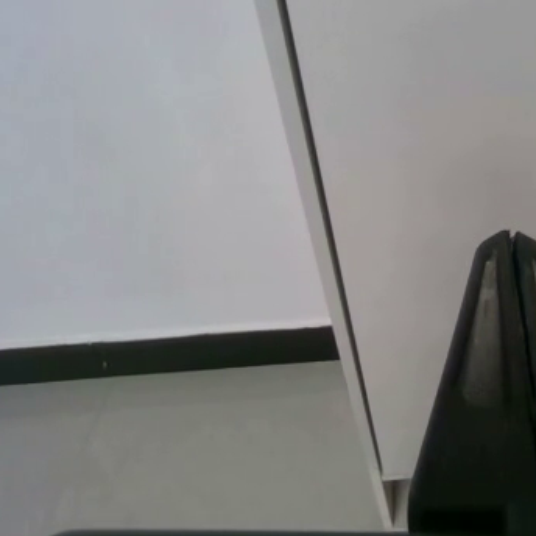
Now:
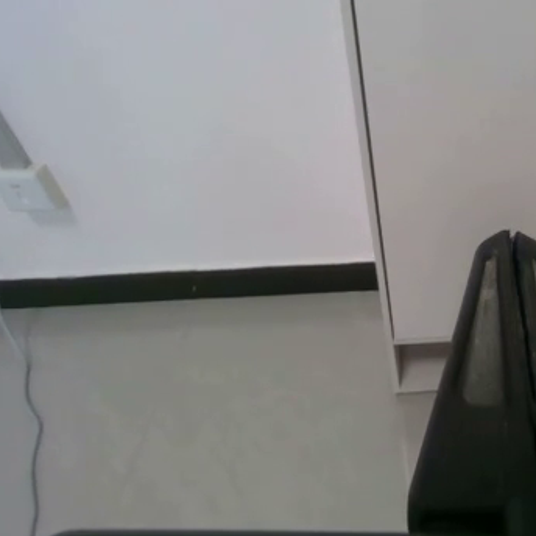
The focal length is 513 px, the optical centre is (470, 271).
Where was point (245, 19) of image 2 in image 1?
out of view
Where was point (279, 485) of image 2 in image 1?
out of view
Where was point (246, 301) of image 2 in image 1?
[178, 379]
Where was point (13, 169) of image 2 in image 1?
out of view
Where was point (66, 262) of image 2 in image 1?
out of view
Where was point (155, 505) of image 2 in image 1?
out of view
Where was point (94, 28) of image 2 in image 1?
out of view
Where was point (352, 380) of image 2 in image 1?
[320, 509]
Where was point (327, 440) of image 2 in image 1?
out of view
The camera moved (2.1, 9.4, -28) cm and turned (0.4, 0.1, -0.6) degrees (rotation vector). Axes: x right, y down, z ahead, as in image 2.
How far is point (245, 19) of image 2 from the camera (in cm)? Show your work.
Match in image 1: out of view, so can't triangulate
Depth ≈ 68.1 cm
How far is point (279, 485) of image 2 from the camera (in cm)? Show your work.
Match in image 1: out of view, so can't triangulate
Depth ≈ 74.3 cm
